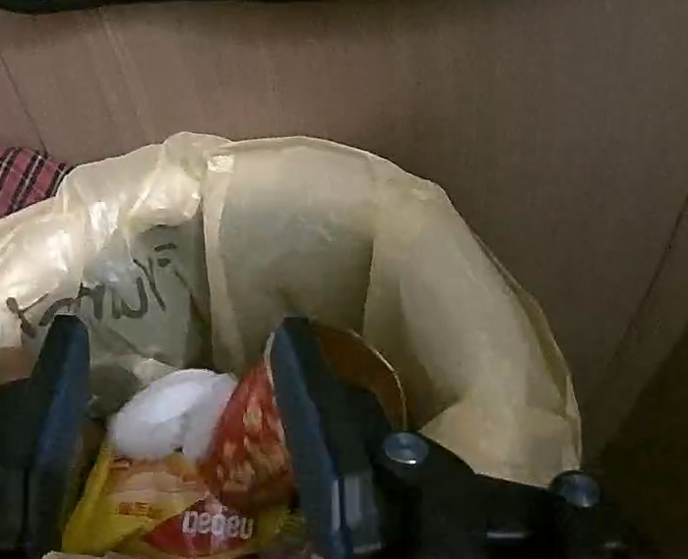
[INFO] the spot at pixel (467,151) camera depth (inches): 11.2
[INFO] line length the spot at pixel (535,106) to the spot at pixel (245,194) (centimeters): 14.0
